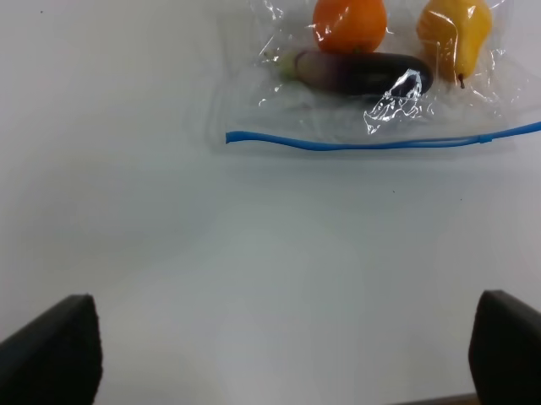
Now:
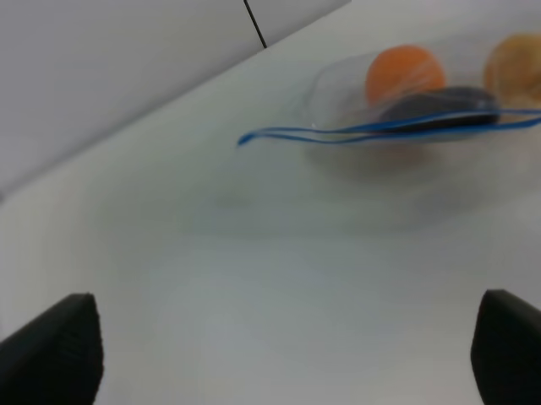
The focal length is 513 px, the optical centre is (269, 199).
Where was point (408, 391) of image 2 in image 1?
[263, 247]
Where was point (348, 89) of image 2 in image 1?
[308, 21]
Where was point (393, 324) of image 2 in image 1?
[271, 196]
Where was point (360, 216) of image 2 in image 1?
[278, 113]
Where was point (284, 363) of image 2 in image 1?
[159, 198]
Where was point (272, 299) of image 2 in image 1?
[170, 149]
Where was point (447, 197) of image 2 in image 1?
[357, 122]
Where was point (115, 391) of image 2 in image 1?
out of view
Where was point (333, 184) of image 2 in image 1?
[265, 83]
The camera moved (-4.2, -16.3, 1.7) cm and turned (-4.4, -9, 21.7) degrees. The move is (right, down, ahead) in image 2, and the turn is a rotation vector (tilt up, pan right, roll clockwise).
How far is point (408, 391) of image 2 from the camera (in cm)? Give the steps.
Same point in image 1: (263, 247)
Lens distortion: small
Corrected for the turn = (263, 247) rotated by (4.4, 9, -21.7) degrees = (353, 192)
Shift in y = 192 - 391 = -199 px
Pixels from centre = 192 - 199 = -7 px
Depth = (focal length * move down - pixels from centre * move ahead) / shift = (513 * (-16.3) - (-7) * 1.7) / (-199) = (-8361.9 - (-11.9)) / (-199) = -8350 / (-199) = 42.0 cm
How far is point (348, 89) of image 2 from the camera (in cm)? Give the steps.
Same point in image 1: (308, 21)
Lens distortion: small
Corrected for the turn = (308, 21) rotated by (4.4, 9, -21.7) degrees = (311, -44)
Shift in y = -44 - 89 = -133 px
Pixels from centre = -44 - 199 = -243 px
Depth = (focal length * move down - pixels from centre * move ahead) / shift = (513 * (-16.3) - (-243) * 1.7) / (-133) = (-8361.9 - (-413.1)) / (-133) = -7948.8 / (-133) = 59.8 cm
